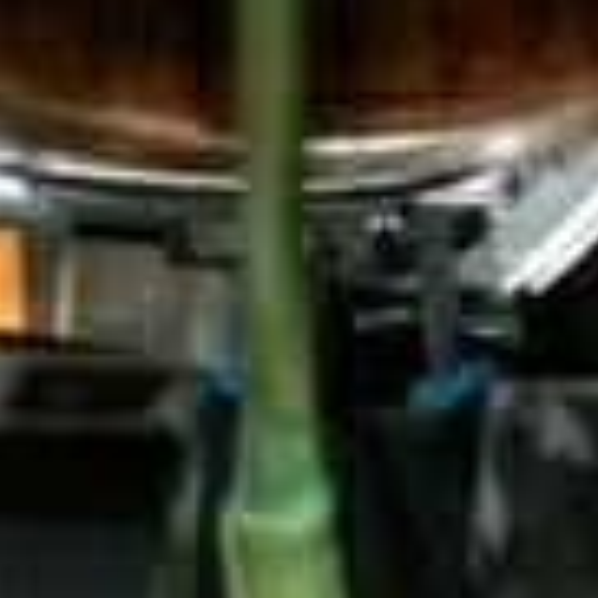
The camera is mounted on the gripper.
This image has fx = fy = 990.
the spot at pixel (443, 331) z-depth ... 1.23 m
3D distance between the spot at pixel (29, 62) and the spot at pixel (115, 305) ... 2.12 m
which nearer the spot at pixel (29, 62) or the spot at pixel (443, 371) ... The spot at pixel (29, 62)
proximity winner the spot at pixel (42, 318) vs the spot at pixel (364, 23) ... The spot at pixel (364, 23)
depth to the spot at pixel (535, 312) ... 1.68 m
camera-to-spot at pixel (115, 305) distance ... 2.16 m
estimated 3D distance, the spot at pixel (535, 312) to the spot at pixel (443, 331) ... 0.50 m
